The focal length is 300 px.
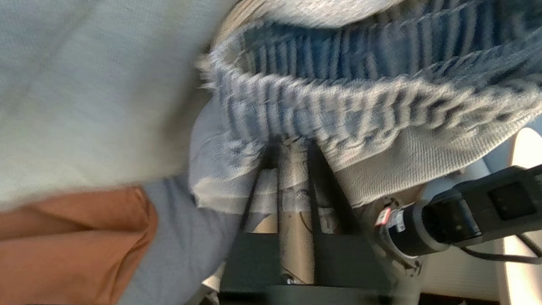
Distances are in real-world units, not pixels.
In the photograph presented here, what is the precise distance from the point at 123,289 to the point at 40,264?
0.095m

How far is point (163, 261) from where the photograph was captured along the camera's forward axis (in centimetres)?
41.8

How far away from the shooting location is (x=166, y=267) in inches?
16.52

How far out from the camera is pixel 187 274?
0.442 meters

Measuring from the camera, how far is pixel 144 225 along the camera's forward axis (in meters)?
0.397

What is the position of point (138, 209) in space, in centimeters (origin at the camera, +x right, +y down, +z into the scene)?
(-17.9, 7.6, 39.8)

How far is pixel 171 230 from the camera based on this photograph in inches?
17.27

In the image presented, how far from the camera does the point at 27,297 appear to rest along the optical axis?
1.000 ft

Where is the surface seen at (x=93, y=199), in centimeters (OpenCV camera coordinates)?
(-22.1, 5.8, 36.7)

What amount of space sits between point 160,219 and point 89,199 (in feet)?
0.322

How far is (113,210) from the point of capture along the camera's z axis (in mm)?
379

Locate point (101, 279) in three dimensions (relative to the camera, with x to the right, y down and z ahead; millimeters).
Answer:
(-204, 153, 353)

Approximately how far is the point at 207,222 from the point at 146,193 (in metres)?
0.114

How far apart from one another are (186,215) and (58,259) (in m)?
0.172

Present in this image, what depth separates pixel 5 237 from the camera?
0.312m

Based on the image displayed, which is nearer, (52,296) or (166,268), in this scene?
(52,296)

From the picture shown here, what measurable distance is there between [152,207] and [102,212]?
0.209 feet

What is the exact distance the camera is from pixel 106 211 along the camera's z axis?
37.3cm

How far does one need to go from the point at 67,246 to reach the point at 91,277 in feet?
0.155
